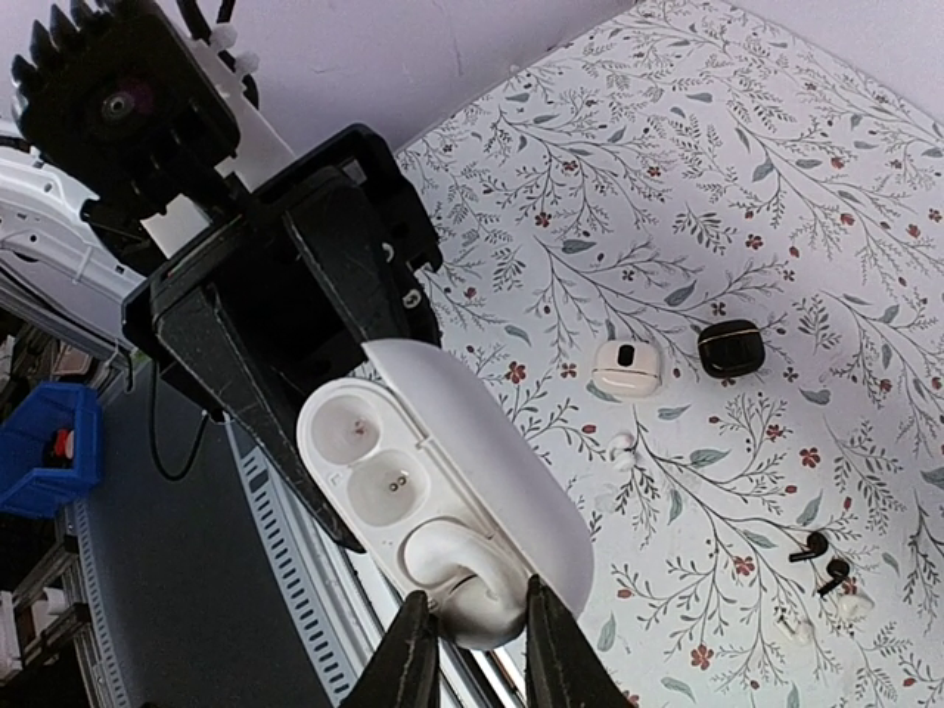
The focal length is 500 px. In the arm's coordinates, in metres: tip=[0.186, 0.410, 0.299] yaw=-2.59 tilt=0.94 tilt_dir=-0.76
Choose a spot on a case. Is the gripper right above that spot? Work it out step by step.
Case: pixel (443, 443)
Where the gripper would land: (480, 608)
Offset right in the image ≈ 0.002 m
Offset up in the image ≈ 0.029 m
Image right, in the arm's axes = (cos(yaw), sin(yaw)) = (cos(-2.59), sin(-2.59)) = (-0.852, -0.524)
Image up, in the arm's axes = (-sin(yaw), cos(yaw)) = (0.524, -0.852)
Move = offset right × image right + offset up × image up = 0.002 × (-0.852, -0.524) + 0.029 × (0.524, -0.852) = (0.013, -0.026) m
Target = tip + move = (0.186, 0.410) + (0.013, -0.026) = (0.199, 0.384) m
Distance to move = √(0.013² + (-0.026)²) = 0.029 m
Lined up (within 0.02 m)? 0.029 ≥ 0.02, so no
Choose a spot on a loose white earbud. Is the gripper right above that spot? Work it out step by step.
Loose white earbud: pixel (621, 447)
Where the gripper would land: (480, 608)
Offset right in the image ≈ 0.016 m
Offset up in the image ≈ 0.102 m
Image right, in the arm's axes = (cos(yaw), sin(yaw)) = (cos(-2.59), sin(-2.59)) = (-0.852, -0.524)
Image up, in the arm's axes = (-sin(yaw), cos(yaw)) = (0.524, -0.852)
Move = offset right × image right + offset up × image up = 0.016 × (-0.852, -0.524) + 0.102 × (0.524, -0.852) = (0.040, -0.095) m
Target = tip + move = (0.186, 0.410) + (0.040, -0.095) = (0.226, 0.315) m
Distance to move = √(0.040² + (-0.095)²) = 0.103 m
Lined up (within 0.02 m)? 0.103 ≥ 0.02, so no
